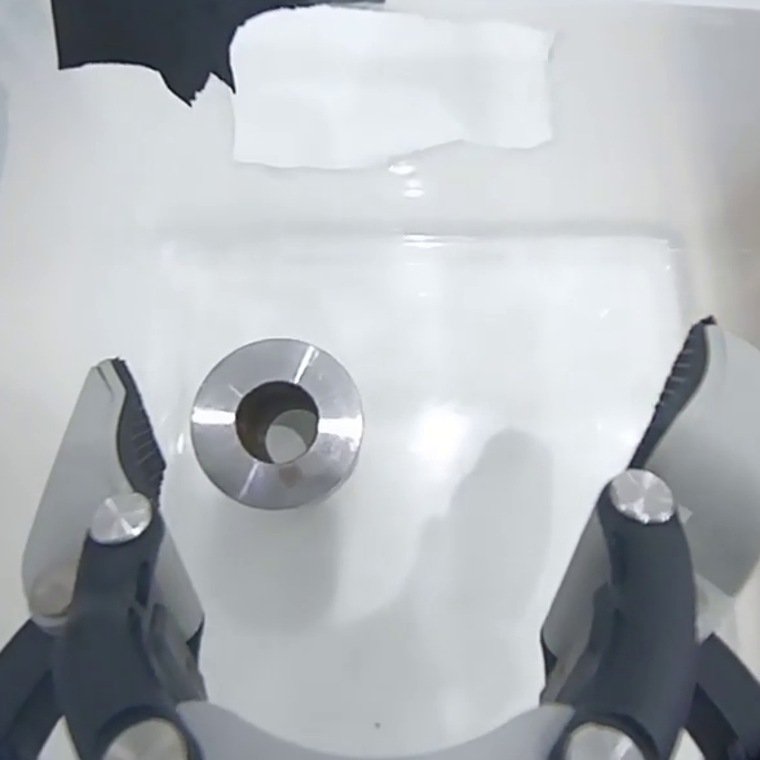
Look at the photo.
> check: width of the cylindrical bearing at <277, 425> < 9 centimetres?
yep
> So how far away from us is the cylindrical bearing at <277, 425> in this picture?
approximately 18 centimetres
